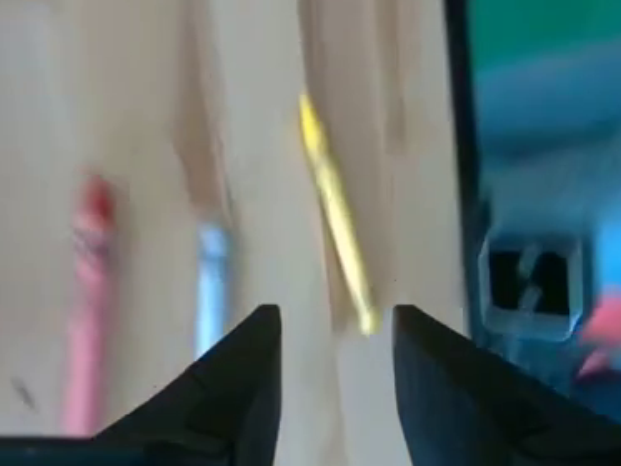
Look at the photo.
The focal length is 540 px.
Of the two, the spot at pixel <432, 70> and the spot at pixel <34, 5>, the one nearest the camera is the spot at pixel <34, 5>.
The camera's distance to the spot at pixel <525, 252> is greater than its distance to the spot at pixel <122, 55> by 9.9 centimeters.
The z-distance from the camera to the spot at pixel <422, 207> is 25.6 centimeters.
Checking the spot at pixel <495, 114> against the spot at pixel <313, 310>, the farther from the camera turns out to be the spot at pixel <495, 114>.
